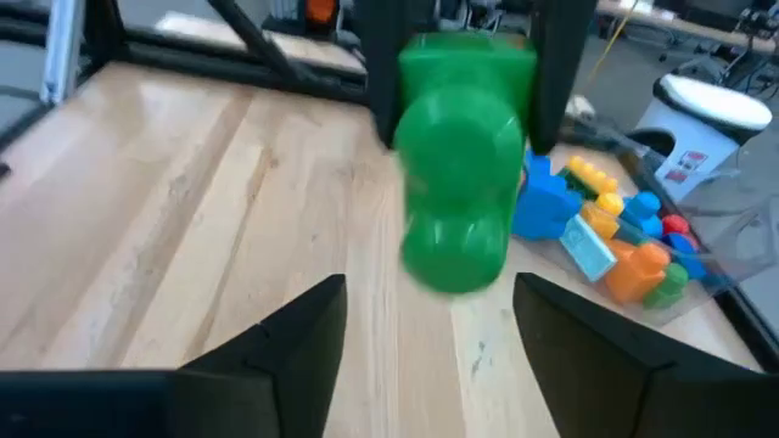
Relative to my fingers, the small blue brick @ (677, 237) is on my right.
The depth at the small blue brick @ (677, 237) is 39.4 cm.
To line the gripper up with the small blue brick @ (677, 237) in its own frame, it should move 27.9 cm right and 10.0 cm down.
